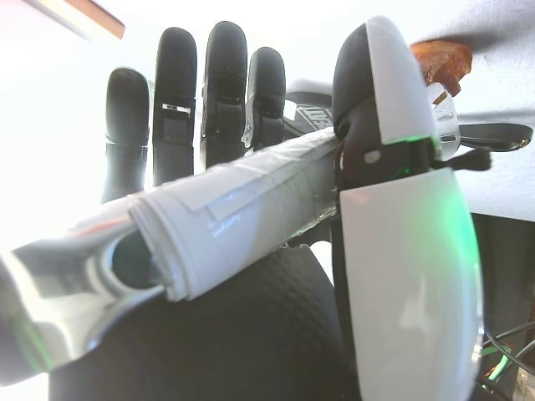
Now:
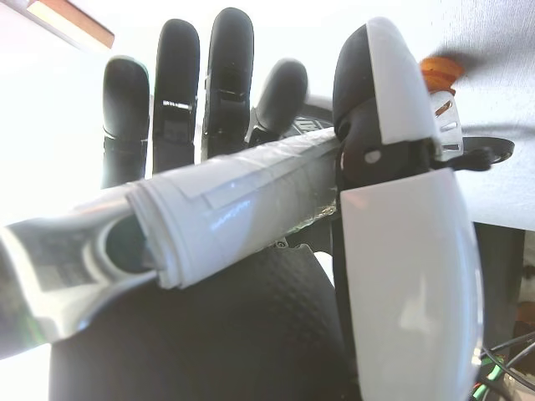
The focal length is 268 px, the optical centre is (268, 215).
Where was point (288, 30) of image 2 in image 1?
[300, 14]
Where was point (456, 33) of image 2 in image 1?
[473, 13]
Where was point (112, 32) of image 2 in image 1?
[122, 23]
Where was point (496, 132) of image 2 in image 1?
[514, 118]
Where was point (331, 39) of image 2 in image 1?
[344, 23]
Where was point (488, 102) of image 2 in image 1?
[506, 86]
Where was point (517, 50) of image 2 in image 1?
out of view
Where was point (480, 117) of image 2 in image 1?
[497, 102]
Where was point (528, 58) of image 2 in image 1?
out of view
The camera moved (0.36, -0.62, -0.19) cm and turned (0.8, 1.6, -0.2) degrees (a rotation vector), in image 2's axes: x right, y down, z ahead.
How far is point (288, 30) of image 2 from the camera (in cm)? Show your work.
Match in image 1: (300, 14)
Lens distortion: too large to triangulate
Depth ≈ 18.6 cm
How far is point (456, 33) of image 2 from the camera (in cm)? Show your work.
Match in image 1: (473, 13)
Lens distortion: too large to triangulate
Depth ≈ 15.0 cm
